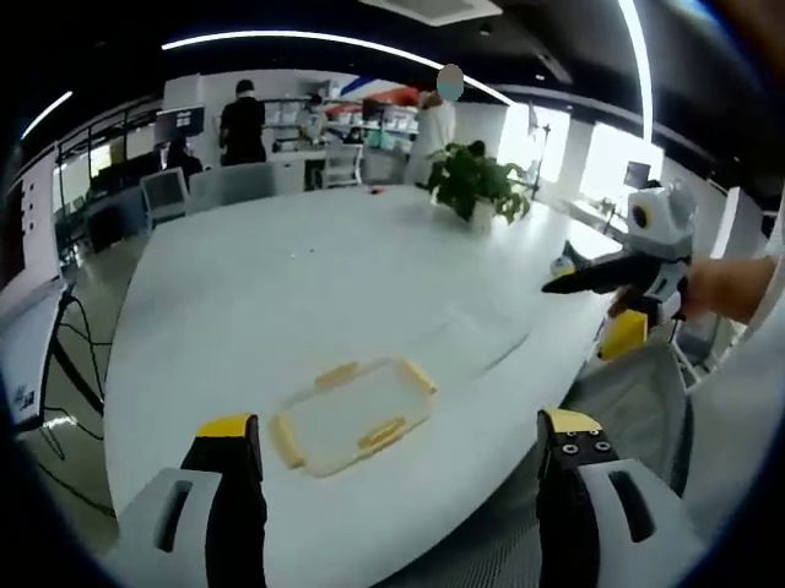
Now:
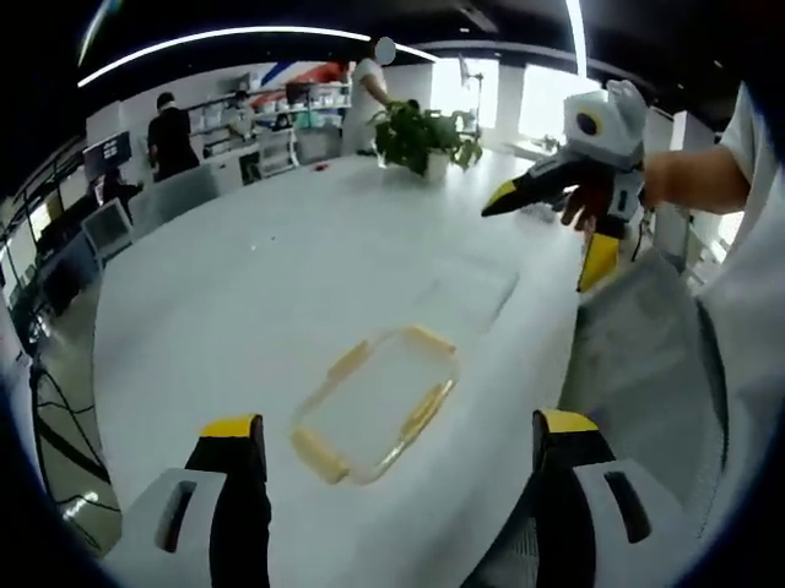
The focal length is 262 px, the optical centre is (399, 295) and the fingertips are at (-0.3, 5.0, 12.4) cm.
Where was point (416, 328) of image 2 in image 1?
[406, 363]
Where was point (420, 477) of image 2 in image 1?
[366, 488]
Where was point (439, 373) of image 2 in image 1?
[414, 407]
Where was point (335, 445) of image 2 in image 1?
[302, 440]
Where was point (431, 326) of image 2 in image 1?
[422, 364]
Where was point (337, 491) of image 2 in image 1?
[293, 477]
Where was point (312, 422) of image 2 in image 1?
[290, 416]
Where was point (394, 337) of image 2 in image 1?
[386, 366]
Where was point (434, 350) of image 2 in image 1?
[417, 387]
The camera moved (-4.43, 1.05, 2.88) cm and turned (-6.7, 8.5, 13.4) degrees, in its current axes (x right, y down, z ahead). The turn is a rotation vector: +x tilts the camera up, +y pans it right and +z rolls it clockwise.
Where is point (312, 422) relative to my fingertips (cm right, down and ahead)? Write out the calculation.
In image 1: (290, 416)
Lens distortion: significant, but it mostly cancels in the depth
Corrected for the turn = (290, 416) rotated by (6.7, -8.5, -13.4) degrees = (278, 414)
Disparity in x = 278 − 312 = -34 px
Pixels from centre = 278 − 399 = -121 px
Depth = (focal length × move right − pixels from centre × move ahead) ÷ disparity = (262 × (-4.43) − (-121) × 2.88) ÷ (-34) = (-1160.66 − (-348.48)) ÷ (-34) = -812.18 ÷ (-34) = 23.9 cm
Right of the camera ≈ -9.1 cm
Down from the camera ≈ 13.3 cm
From the fingertips = (right, down, depth) − fingertips = (-9.1, 13.3, 23.9) − (-0.3, 5.0, 12.4) = (-8.8, 8.3, 11.5) cm
Would closing now pinch that exact spot? no
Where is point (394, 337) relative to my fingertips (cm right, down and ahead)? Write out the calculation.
In image 1: (386, 366)
Lens distortion: small
Corrected for the turn = (386, 366) rotated by (6.7, -8.5, -13.4) degrees = (361, 341)
Disparity in x = 361 − 394 = -33 px
Pixels from centre = 361 − 399 = -38 px
Depth = (focal length × move right − pixels from centre × move ahead) ÷ disparity = (262 × (-4.43) − (-38) × 2.88) ÷ (-33) = (-1160.66 − (-109.44)) ÷ (-33) = -1051.22 ÷ (-33) = 31.9 cm
Right of the camera = (x − centre x) × depth ÷ focal length = (394 − 399) × 31.9 ÷ 262 = -0.6 cm
Down from the camera = (y − centre y) × depth ÷ focal length = (337 − 295) × 31.9 ÷ 262 = 5.1 cm
From the fingertips = (right, down, depth) − fingertips = (-0.6, 5.1, 31.9) − (-0.3, 5.0, 12.4) = (-0.3, 0.1, 19.5) cm
Would closing now pinch that exact spot? no
